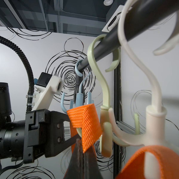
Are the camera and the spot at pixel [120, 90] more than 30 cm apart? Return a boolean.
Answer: True
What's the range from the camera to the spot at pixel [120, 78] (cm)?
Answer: About 68.2 cm.
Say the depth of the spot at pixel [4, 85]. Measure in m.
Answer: About 0.172 m.
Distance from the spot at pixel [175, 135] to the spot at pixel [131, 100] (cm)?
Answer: About 24.6 cm.
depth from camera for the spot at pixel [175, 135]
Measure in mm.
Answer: About 376 mm.
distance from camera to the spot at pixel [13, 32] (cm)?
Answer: About 52.6 cm.
